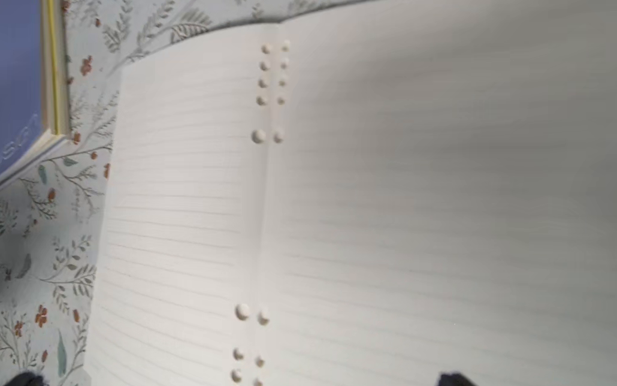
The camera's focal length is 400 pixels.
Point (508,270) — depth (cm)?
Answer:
16.8 centimeters
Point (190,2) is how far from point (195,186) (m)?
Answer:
0.132 meters
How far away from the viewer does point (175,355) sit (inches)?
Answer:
9.0 inches
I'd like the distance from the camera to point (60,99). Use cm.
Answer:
32.3 centimeters
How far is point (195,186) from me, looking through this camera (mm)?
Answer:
236 millimeters
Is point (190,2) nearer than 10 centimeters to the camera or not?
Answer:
no
